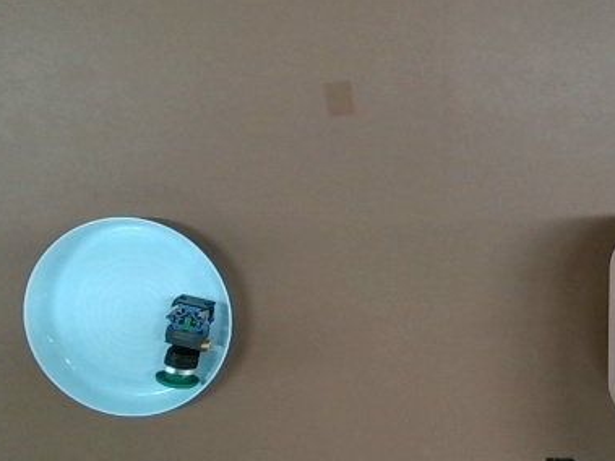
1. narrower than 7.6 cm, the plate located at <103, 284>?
nope
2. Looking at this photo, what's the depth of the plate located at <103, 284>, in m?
That's 0.568 m.
